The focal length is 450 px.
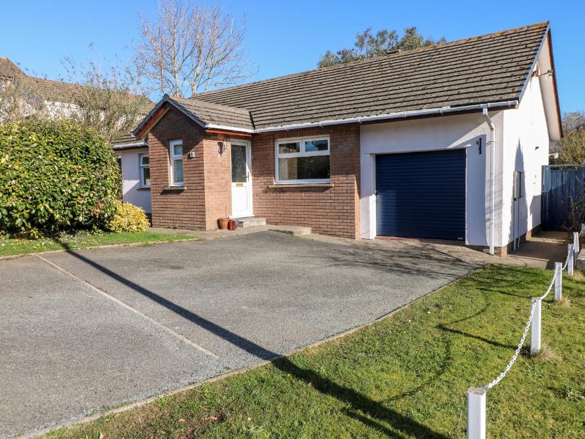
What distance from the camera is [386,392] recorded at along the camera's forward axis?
12.0ft

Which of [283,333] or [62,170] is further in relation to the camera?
[62,170]

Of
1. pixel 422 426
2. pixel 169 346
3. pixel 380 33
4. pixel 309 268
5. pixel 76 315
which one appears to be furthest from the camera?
pixel 380 33

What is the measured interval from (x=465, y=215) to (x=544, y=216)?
6948mm

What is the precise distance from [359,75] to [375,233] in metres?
5.33

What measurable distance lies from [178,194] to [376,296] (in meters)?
8.65

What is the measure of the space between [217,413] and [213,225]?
32.6 feet

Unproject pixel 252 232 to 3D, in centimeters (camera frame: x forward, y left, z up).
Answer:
(1245, 112, -36)

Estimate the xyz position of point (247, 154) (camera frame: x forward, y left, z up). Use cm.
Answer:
(1431, 144, 208)

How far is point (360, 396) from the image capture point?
3.60 m

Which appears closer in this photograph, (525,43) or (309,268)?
(309,268)

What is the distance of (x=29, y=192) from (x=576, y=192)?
16.3 m

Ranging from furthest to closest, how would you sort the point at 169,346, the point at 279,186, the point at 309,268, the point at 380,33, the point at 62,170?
the point at 380,33 → the point at 279,186 → the point at 62,170 → the point at 309,268 → the point at 169,346

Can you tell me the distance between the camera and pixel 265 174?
14008 millimetres

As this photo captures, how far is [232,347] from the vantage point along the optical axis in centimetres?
454

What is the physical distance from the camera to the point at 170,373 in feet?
12.9

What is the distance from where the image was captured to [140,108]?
22969mm

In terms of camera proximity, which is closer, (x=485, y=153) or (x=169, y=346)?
(x=169, y=346)

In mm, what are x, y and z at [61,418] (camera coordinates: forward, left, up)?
(3162, 1632, -1406)

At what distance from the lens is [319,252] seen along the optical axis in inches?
404

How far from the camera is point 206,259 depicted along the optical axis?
361 inches

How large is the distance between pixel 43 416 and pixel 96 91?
21099 millimetres

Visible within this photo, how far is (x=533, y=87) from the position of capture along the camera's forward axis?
13.4 m
